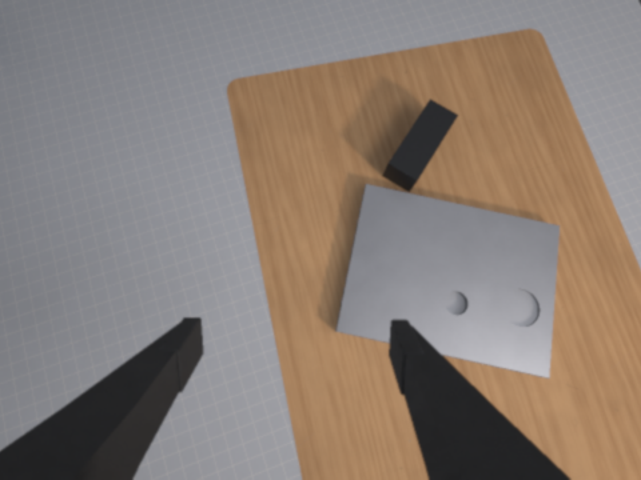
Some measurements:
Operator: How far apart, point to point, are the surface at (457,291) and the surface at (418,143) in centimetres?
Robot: 14 cm.
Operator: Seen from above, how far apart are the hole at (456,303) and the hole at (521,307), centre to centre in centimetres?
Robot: 6 cm.
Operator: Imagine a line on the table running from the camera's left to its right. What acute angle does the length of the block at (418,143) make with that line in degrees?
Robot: 57°.
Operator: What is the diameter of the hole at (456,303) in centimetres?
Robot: 2 cm.
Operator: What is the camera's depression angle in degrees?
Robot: 76°.
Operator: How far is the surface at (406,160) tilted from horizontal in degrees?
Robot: 0°.
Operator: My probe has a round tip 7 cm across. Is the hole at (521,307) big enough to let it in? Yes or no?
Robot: No.
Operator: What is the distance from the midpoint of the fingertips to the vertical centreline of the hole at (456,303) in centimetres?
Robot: 14 cm.
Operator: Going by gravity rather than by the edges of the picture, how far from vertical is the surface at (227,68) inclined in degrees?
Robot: 90°.
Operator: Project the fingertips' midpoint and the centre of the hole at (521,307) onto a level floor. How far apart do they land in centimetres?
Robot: 19 cm.
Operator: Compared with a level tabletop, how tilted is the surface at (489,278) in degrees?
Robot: 0°.
